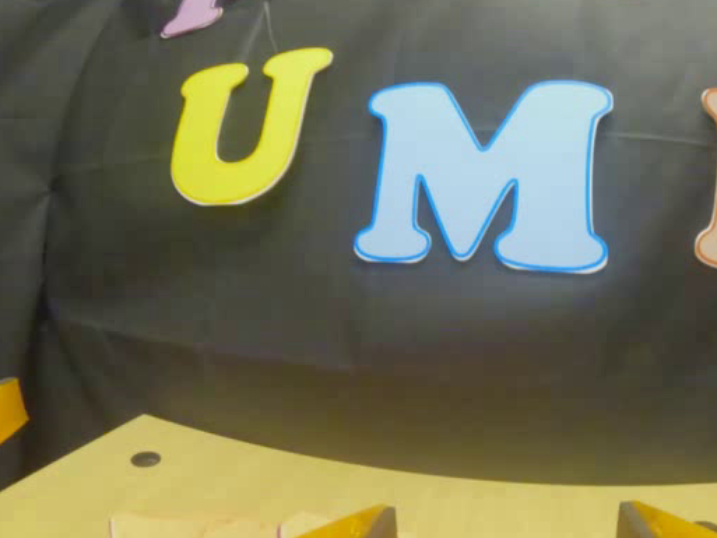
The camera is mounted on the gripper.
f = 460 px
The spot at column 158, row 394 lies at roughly 75.6 cm from the camera.
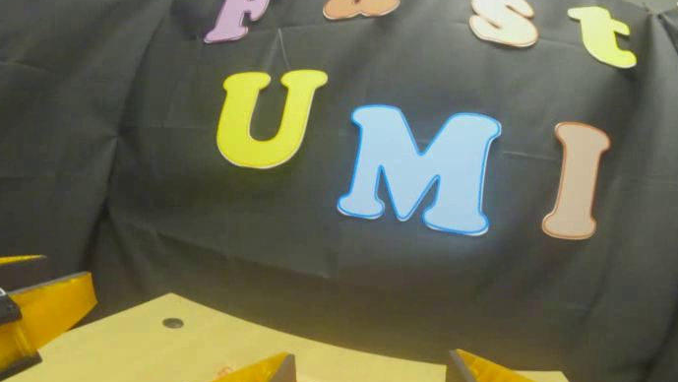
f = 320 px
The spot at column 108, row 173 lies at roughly 84.9 cm from the camera.
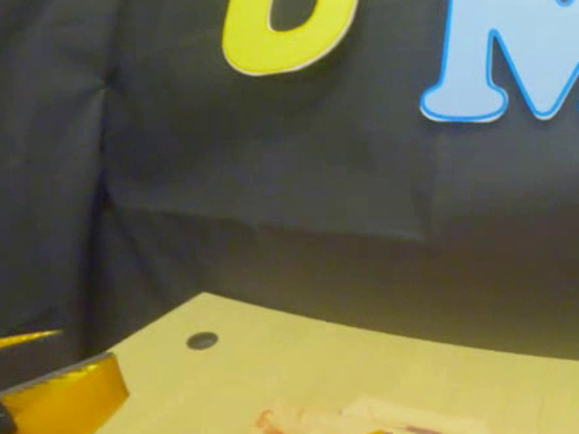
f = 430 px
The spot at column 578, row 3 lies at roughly 36.4 cm from the camera.
